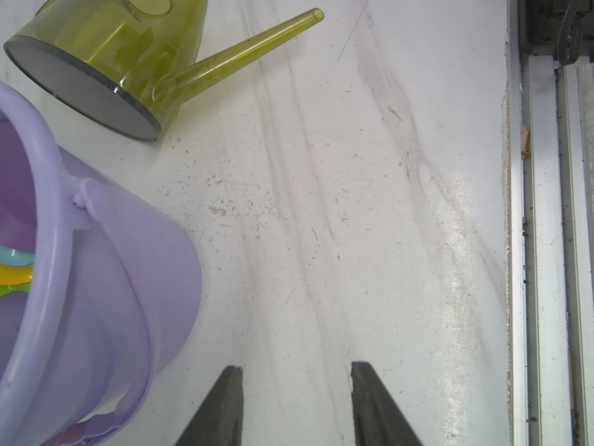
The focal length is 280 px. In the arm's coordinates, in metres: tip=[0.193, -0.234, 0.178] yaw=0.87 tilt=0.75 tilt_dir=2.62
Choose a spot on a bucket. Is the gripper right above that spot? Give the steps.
Bucket: pixel (12, 409)
Spot straight below the gripper: (317, 328)
Error right in the picture ≈ -0.096 m
Error up in the picture ≈ -0.010 m
Picture right, in the arm's axes = (cos(yaw), sin(yaw)) = (cos(0.87), sin(0.87)) = (0.645, 0.764)
Picture up, in the arm's axes = (-sin(yaw), cos(yaw)) = (-0.764, 0.645)
Move = error right × picture right + error up × picture up = -0.096 × (0.645, 0.764) + (-0.010) × (-0.764, 0.645) = (-0.054, -0.080) m
Target = tip + move = (0.193, -0.234) + (-0.054, -0.080) = (0.139, -0.314) m
Distance to move = √((-0.054)² + (-0.080)²) = 0.097 m
Lined up (within 0.02 m)? 0.097 ≥ 0.02, so no
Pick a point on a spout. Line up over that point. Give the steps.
Spout: pixel (184, 84)
Spot straight below the gripper: (317, 328)
Error right in the picture ≈ -0.109 m
Error up in the picture ≈ 0.199 m
Picture right, in the arm's axes = (cos(yaw), sin(yaw)) = (cos(0.87), sin(0.87)) = (0.645, 0.764)
Picture up, in the arm's axes = (-sin(yaw), cos(yaw)) = (-0.764, 0.645)
Move = error right × picture right + error up × picture up = -0.109 × (0.645, 0.764) + 0.199 × (-0.764, 0.645) = (-0.222, 0.045) m
Target = tip + move = (0.193, -0.234) + (-0.222, 0.045) = (-0.029, -0.189) m
Distance to move = √((-0.222)² + 0.045²) = 0.227 m
Lined up before the move (within 0.02 m)? 0.227 ≥ 0.02, so no
